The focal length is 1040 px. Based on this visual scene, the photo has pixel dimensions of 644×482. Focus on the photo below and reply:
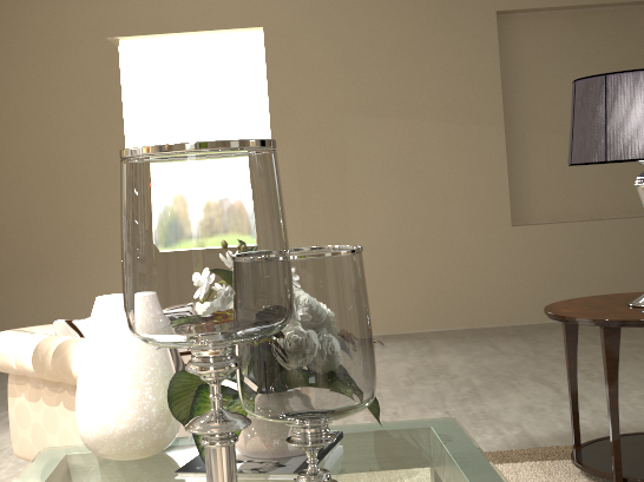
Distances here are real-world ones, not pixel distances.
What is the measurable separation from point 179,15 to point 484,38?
1.88m

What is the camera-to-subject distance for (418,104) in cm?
642

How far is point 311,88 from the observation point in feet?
21.0

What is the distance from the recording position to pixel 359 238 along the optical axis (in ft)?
21.1

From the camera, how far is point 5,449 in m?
4.05

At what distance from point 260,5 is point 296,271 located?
493cm

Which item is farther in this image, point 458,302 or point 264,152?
point 458,302

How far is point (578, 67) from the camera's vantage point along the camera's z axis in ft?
21.7

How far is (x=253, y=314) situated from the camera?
1448mm

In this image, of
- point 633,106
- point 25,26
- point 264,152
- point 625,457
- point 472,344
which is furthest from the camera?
point 25,26

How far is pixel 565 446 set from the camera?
3501mm

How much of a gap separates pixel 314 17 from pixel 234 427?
5.12 m

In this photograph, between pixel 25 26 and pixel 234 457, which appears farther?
pixel 25 26

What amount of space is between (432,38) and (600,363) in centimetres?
238

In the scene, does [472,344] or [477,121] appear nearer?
[472,344]

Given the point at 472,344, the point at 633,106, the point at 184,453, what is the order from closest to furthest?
the point at 633,106
the point at 472,344
the point at 184,453

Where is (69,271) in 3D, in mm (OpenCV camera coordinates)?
(-1550, 187, 6366)

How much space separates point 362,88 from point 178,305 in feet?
16.7

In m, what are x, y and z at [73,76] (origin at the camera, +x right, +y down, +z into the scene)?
(-1.52, -1.01, 6.31)

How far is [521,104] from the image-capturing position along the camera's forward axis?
21.7ft

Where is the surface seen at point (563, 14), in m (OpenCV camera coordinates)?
(1.52, -1.43, 6.59)

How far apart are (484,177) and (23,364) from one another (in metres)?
3.99

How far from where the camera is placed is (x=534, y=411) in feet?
13.5
